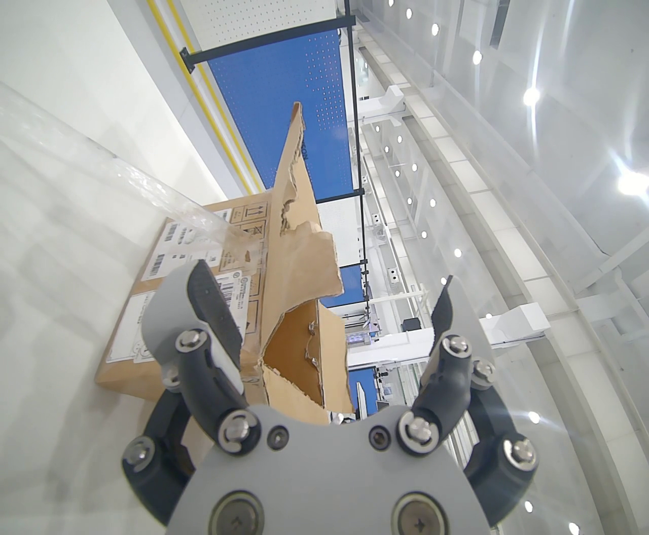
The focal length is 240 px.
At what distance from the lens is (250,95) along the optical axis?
1827 mm

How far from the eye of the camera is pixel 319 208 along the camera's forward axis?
291.0cm

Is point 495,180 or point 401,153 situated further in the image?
point 401,153

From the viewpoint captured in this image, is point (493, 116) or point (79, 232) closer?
point (79, 232)

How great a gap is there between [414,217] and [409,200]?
1.886 feet

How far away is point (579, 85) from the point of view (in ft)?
11.275

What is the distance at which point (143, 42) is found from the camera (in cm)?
116.5

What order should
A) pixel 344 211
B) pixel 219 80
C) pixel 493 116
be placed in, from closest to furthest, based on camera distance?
1. pixel 219 80
2. pixel 344 211
3. pixel 493 116

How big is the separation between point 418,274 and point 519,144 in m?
3.767

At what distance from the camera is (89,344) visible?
21.3 cm

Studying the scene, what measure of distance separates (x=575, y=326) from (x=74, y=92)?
245.14 inches

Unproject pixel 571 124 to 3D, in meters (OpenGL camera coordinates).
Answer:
(4.137, 2.461, -3.759)

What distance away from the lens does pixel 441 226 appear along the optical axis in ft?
21.513

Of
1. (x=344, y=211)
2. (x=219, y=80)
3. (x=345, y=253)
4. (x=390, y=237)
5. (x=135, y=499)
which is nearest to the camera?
(x=135, y=499)

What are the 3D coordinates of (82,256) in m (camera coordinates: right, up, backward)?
(-0.240, 0.011, -0.221)

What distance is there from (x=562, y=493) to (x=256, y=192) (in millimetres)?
7082

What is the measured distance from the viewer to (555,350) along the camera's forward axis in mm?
4067

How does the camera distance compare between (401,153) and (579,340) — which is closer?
(579,340)

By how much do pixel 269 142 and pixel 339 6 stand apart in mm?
1079

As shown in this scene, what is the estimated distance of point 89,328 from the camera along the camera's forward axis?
0.704 feet

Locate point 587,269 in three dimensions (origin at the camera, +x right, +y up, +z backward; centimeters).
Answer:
(457.8, -2.7, -399.9)

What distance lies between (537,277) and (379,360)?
380.7cm

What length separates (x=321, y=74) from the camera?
5.854ft
